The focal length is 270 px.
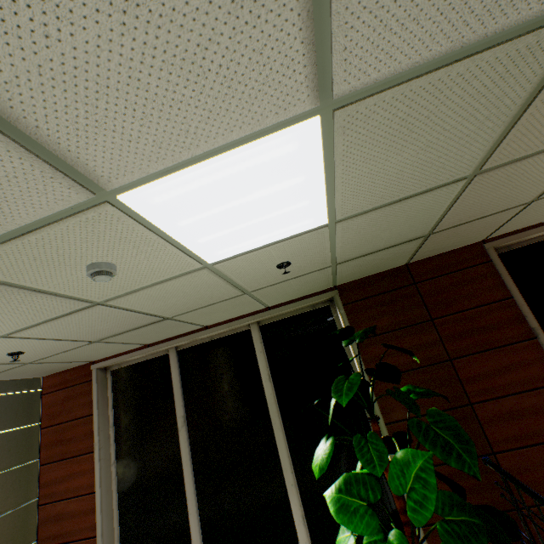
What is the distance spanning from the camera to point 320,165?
1.37 m

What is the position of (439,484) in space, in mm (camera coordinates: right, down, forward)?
(1837, 2333, 2992)

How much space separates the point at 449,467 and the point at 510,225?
2871 mm

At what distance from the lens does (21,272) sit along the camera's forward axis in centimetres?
157

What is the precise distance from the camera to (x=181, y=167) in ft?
3.83

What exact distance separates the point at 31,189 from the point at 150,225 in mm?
516

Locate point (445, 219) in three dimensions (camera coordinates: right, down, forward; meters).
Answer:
(1.61, -0.49, 2.53)

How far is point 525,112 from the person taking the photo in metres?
1.40

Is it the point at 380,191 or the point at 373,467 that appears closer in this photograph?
the point at 380,191

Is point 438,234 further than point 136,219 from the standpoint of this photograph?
Yes

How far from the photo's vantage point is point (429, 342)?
11.1 feet

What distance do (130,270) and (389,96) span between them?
179cm

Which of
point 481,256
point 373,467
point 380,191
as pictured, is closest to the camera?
point 380,191

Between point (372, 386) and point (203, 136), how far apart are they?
251 cm

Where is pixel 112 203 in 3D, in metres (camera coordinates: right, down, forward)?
(-0.74, -0.32, 1.26)

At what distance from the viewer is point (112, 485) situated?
155 inches

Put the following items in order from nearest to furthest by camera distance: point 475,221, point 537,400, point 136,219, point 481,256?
point 136,219 < point 475,221 < point 537,400 < point 481,256

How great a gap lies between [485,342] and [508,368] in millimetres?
344

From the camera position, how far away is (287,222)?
71.6 inches

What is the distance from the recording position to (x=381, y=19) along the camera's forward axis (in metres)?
0.82

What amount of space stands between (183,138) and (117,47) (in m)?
0.33

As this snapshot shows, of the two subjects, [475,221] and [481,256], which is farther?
[481,256]

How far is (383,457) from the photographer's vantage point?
2078 millimetres
